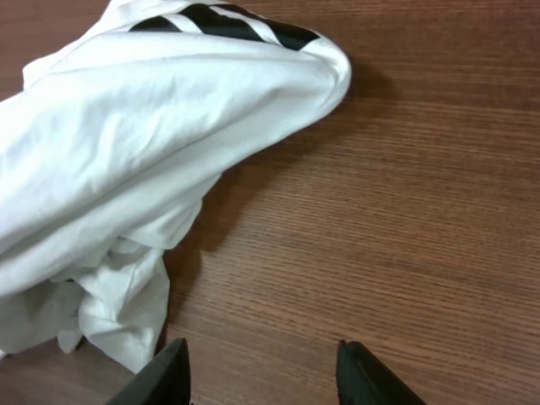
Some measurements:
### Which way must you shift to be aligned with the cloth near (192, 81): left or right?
Left, judging by the image.

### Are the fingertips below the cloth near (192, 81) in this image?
Yes.

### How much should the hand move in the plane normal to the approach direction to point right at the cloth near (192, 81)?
The gripper should go 1.7 inches to the left and 2.0 inches up.

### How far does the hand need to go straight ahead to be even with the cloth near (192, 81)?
About 5.6 inches along the axis.

